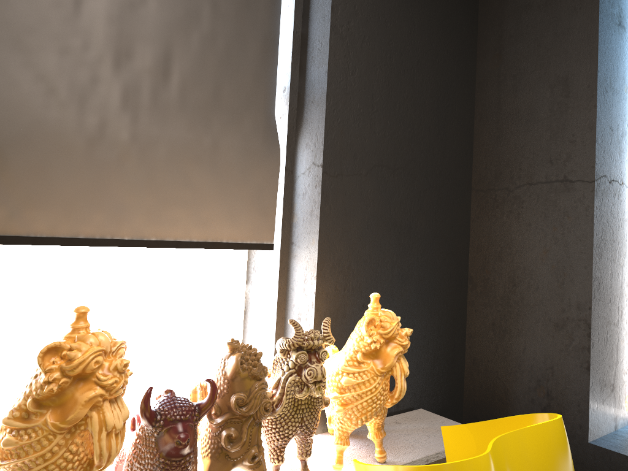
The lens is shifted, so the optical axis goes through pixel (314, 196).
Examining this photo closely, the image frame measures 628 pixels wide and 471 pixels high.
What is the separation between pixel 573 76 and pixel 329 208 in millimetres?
1401

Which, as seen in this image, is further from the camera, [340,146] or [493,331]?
[493,331]

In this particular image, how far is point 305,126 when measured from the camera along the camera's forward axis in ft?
8.28

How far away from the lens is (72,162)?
195cm

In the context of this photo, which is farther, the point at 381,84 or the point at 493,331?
the point at 493,331

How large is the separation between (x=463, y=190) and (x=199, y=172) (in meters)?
1.54

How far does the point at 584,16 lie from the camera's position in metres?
2.67

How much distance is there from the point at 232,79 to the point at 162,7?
0.40m

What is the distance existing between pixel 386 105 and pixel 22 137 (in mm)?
1599

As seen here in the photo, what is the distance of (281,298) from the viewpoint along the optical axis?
252cm

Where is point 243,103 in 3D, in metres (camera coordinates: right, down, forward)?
(-0.31, -0.41, 2.41)

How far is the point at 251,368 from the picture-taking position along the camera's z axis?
5.34 feet

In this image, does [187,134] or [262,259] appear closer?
[187,134]

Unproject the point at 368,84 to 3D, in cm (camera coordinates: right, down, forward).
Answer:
(26, -53, 259)

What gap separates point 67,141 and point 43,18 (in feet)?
1.42

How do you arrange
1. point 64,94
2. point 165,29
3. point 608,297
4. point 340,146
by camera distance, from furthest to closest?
point 608,297 → point 340,146 → point 165,29 → point 64,94

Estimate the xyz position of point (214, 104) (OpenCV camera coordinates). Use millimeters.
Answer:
(-424, -392, 2320)

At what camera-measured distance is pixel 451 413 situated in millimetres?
2957

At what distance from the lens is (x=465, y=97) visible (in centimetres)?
307

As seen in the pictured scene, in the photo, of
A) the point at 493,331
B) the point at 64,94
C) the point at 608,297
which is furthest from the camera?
the point at 493,331

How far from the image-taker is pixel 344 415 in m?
1.96

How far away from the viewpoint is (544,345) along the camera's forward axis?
2.69 metres

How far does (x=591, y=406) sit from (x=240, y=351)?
1.81 meters
